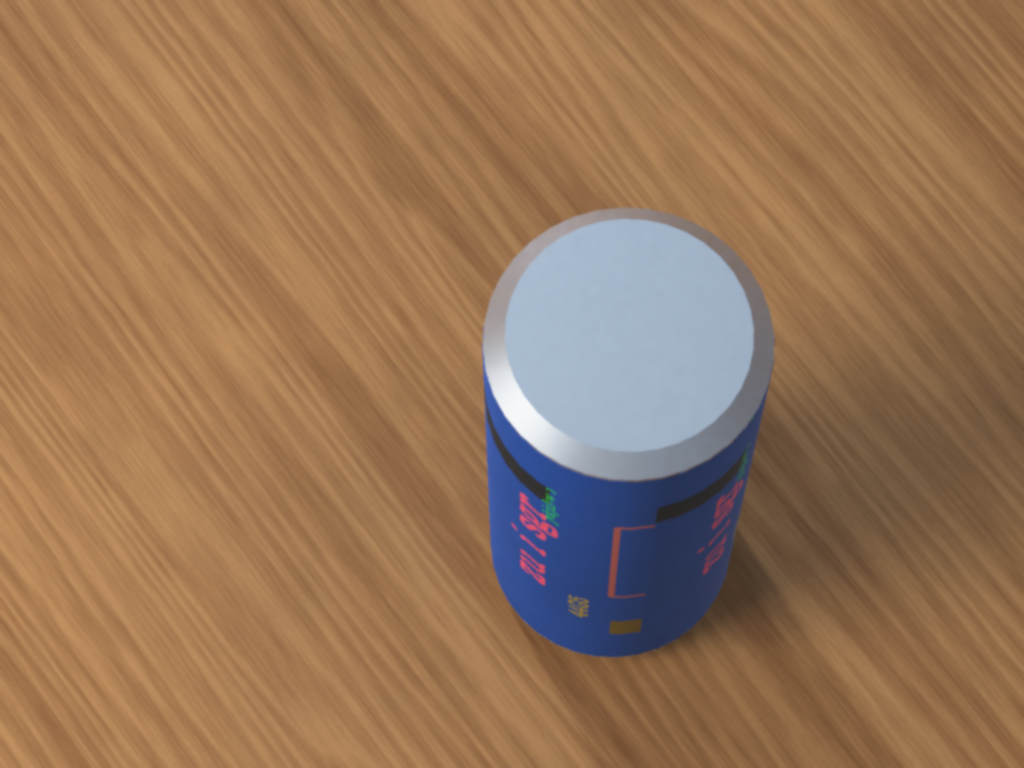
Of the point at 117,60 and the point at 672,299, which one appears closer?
the point at 672,299

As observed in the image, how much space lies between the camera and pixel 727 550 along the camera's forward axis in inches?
24.25

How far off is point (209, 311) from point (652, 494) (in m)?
0.175

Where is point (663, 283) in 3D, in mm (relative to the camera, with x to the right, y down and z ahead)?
(27, -18, 535)

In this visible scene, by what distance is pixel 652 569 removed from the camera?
1.911ft

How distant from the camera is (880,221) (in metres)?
0.684

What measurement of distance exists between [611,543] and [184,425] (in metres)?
0.142

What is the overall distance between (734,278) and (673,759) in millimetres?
147

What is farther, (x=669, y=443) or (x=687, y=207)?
(x=687, y=207)

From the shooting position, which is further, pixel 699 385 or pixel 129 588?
pixel 129 588

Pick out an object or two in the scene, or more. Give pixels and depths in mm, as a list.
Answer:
- can (621,425): 526 mm

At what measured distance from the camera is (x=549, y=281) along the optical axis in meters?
0.535

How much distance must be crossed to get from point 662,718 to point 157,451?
0.129 metres

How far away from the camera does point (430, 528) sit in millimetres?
660

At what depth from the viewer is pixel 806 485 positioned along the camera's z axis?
2.173 feet

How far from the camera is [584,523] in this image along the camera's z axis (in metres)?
0.555

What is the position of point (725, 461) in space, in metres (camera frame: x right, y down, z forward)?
(0.039, 0.014, 0.538)

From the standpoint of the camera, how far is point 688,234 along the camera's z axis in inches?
21.19
